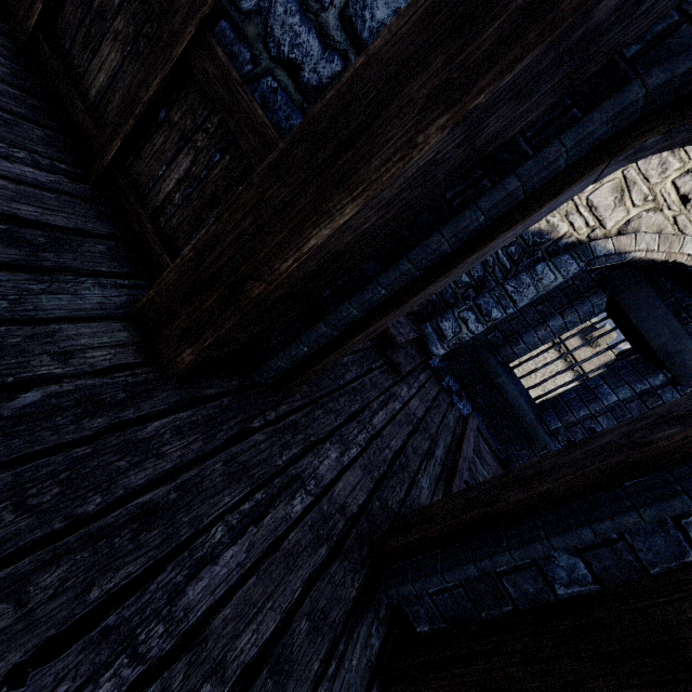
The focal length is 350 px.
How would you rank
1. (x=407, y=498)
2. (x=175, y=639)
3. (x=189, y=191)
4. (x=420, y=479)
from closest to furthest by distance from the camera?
(x=175, y=639)
(x=189, y=191)
(x=407, y=498)
(x=420, y=479)

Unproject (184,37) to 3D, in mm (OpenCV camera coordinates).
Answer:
(-734, -1401, 1570)

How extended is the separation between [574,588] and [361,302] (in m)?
1.58

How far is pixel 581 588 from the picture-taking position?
1.50 metres

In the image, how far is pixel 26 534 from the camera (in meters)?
0.98

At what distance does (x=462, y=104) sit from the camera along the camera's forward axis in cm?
99

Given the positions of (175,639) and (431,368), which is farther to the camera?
(431,368)

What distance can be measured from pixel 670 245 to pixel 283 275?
5.31m

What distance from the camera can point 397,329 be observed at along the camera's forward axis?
4.33 metres

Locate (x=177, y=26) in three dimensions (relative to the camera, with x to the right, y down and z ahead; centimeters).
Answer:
(-77, -146, 158)

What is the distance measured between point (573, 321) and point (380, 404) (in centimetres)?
444

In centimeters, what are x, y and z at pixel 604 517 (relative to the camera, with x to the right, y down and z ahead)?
(102, 67, 136)

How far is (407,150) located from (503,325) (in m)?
5.72

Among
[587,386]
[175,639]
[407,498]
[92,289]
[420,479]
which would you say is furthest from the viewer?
[587,386]

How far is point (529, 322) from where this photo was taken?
5.98m

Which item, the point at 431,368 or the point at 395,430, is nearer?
the point at 395,430

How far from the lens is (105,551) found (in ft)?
3.58

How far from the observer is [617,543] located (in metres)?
1.43

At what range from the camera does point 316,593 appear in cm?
161

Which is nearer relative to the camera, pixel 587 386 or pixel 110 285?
pixel 110 285

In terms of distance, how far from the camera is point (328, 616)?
159 centimetres

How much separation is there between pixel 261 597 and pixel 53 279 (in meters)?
1.57

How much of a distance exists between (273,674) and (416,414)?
291 centimetres
